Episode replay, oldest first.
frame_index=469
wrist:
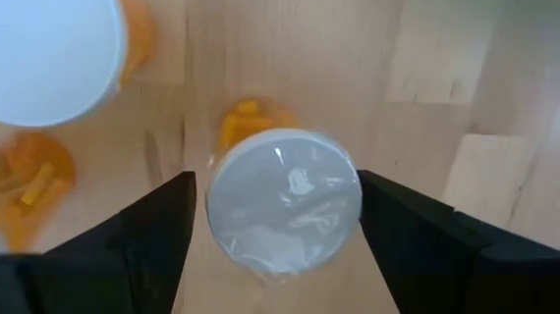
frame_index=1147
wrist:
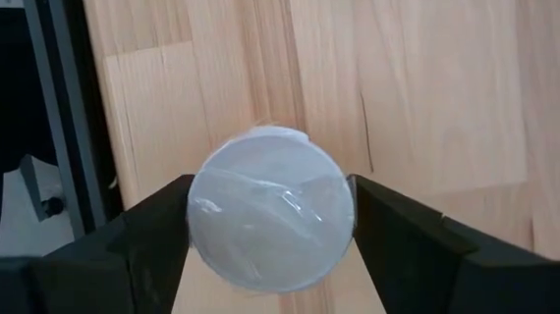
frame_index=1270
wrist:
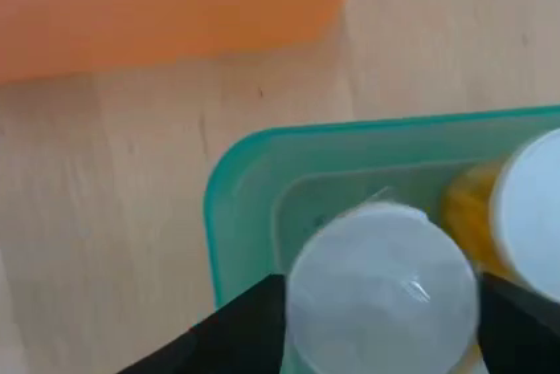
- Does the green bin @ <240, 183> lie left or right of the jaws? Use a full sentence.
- Relative to the gripper, the green bin @ <240, 183> is on the left.
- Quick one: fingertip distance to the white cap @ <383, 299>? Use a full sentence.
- From the end effector fingertips to the white cap @ <383, 299> it is 1.6 cm.
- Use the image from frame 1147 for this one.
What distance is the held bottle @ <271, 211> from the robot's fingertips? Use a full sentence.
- The distance from the fingertips to the held bottle @ <271, 211> is 2.3 cm.
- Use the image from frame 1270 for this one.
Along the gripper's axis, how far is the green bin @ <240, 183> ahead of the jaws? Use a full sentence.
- The fingertips would come level with the green bin @ <240, 183> after a forward move of 6.6 cm.
